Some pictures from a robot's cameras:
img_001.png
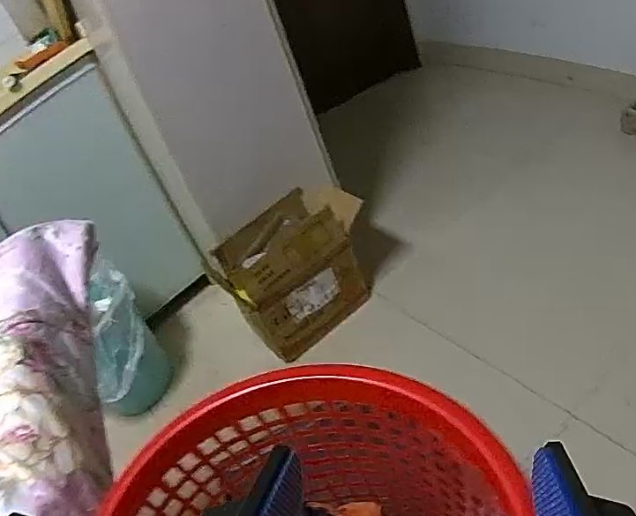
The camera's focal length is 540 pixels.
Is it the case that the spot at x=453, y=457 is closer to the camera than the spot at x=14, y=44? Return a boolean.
true
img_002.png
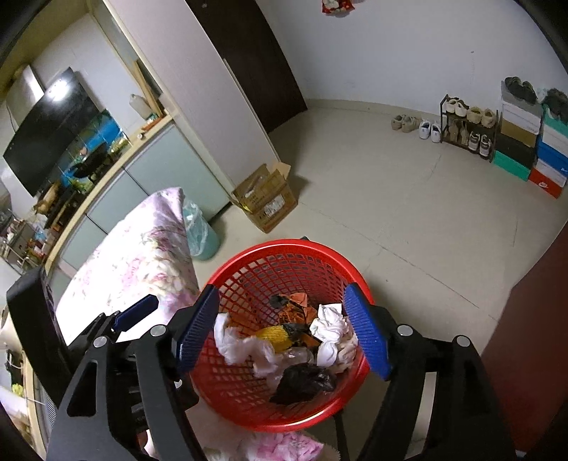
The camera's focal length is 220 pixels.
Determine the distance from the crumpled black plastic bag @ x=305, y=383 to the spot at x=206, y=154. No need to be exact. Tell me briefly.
It comes to 1.1 metres.
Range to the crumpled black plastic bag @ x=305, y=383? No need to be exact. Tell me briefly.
Roughly 0.2 metres from the viewpoint.
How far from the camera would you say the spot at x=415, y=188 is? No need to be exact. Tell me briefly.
The spot at x=415, y=188 sits about 1.0 metres away.
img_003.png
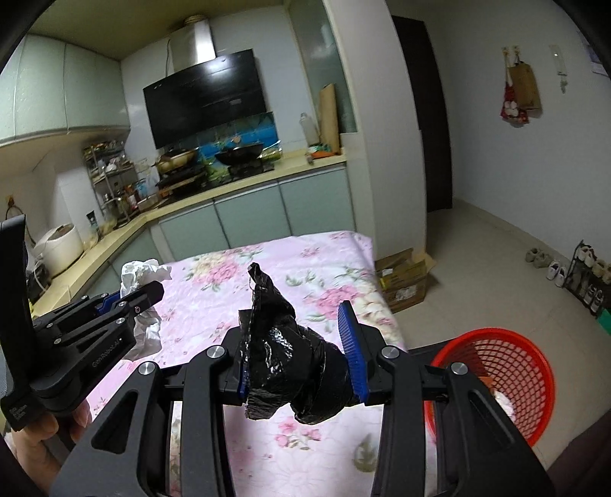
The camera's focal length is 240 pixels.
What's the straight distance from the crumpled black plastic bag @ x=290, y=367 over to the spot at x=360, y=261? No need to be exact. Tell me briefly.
It comes to 0.4 metres.
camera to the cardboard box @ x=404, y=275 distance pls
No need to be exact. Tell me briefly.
Roughly 1.1 metres.
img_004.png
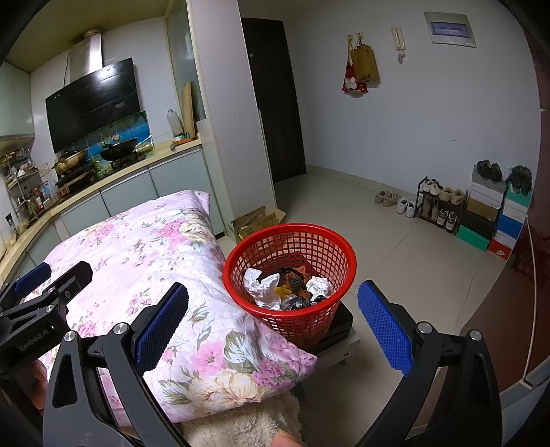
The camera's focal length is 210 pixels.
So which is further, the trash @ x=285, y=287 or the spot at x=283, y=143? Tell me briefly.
The farther one is the spot at x=283, y=143.
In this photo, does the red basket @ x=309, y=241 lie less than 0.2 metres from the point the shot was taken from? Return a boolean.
false
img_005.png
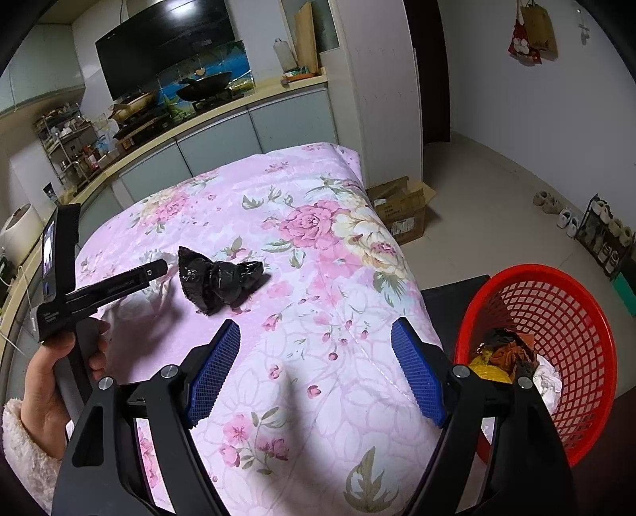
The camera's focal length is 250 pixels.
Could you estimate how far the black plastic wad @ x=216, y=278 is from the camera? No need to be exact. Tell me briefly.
The depth is 0.2 metres.
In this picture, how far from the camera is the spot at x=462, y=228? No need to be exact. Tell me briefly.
That's 1.1 metres.
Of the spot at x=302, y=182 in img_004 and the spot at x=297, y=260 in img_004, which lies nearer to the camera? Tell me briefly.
Should be the spot at x=297, y=260 in img_004.
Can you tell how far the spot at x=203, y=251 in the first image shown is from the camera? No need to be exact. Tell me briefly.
I'd estimate 1.4 metres.
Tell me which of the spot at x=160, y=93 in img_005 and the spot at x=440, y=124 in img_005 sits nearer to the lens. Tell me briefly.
Looks like the spot at x=160, y=93 in img_005.
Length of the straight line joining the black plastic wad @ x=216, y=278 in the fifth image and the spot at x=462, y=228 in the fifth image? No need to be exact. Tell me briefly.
Straight line: 1.3 metres.
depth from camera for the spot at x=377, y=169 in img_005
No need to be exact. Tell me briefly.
Approximately 1.0 metres.
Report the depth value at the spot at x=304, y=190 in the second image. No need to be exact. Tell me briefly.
It's roughly 1.3 metres from the lens.
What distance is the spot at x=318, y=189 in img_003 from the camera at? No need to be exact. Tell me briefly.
The depth is 1.3 metres.
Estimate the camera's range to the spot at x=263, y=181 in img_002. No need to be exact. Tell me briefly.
Close to 1.1 metres.
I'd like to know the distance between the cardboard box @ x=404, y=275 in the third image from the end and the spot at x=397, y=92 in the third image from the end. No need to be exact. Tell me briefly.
Approximately 0.9 metres.
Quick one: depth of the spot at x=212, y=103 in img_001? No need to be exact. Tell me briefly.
It's roughly 1.1 metres from the lens.
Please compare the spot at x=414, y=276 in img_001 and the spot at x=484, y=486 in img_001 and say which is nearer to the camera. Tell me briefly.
The spot at x=484, y=486 in img_001 is nearer the lens.
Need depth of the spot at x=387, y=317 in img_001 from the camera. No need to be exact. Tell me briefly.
Approximately 1.2 metres.
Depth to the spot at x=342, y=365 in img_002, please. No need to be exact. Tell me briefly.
About 0.2 metres from the camera.
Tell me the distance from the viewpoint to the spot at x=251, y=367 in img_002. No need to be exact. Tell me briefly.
The camera is 0.3 metres from the spot at x=251, y=367 in img_002.
